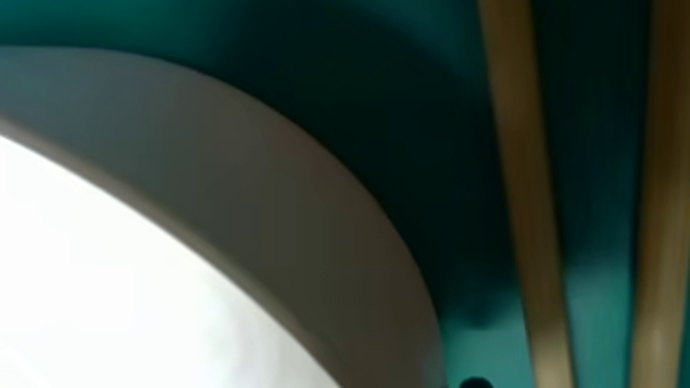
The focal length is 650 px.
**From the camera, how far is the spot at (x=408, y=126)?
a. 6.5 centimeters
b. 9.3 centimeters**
b. 9.3 centimeters

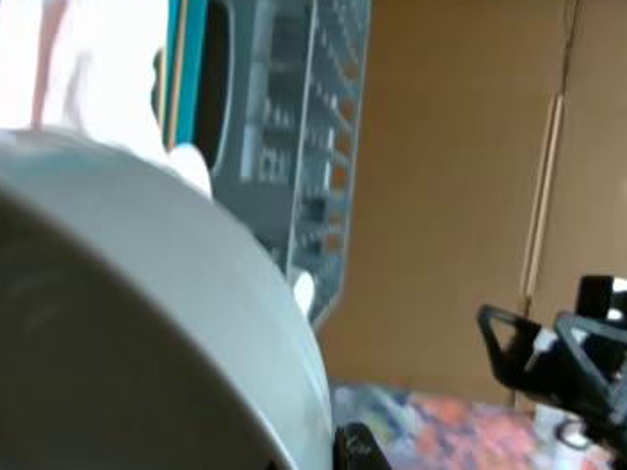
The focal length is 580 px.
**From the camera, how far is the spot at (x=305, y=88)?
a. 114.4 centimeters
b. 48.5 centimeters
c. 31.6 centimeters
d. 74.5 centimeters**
b. 48.5 centimeters

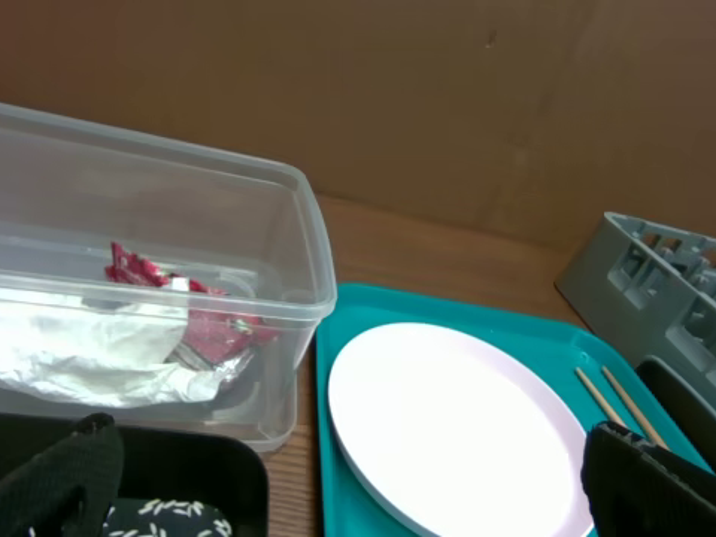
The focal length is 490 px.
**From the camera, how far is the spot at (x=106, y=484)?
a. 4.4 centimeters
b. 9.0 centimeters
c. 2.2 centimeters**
b. 9.0 centimeters

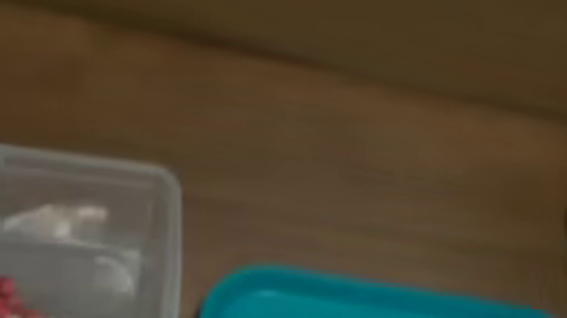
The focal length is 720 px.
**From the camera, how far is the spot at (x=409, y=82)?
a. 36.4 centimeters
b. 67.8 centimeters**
b. 67.8 centimeters

